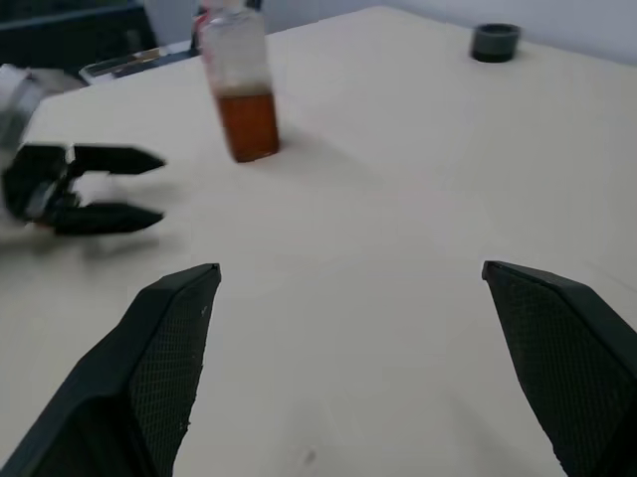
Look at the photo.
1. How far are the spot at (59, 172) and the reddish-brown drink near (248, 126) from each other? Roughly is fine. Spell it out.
one hundred seventy-three millimetres
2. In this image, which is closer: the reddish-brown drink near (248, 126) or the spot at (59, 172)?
the spot at (59, 172)
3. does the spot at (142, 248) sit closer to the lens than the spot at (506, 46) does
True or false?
true
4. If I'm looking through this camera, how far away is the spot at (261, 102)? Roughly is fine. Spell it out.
three hundred eighty-eight millimetres
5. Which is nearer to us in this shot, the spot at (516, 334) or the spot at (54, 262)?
the spot at (516, 334)
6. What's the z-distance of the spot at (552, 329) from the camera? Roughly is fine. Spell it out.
seventy-four millimetres
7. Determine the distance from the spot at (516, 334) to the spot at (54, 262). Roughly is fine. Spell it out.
three hundred forty-six millimetres
